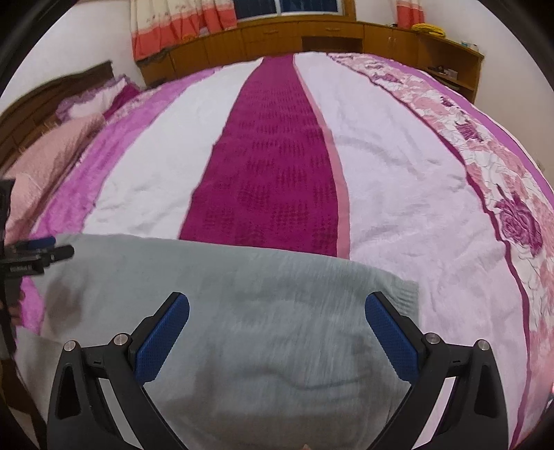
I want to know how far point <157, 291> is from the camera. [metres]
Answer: 0.179 m
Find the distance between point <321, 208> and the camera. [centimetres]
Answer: 20.9 cm
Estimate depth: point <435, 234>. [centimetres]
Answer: 16.6 cm
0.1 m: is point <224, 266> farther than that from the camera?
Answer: Yes
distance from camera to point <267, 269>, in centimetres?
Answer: 16.7 cm
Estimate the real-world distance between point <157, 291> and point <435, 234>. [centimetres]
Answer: 27.9 cm
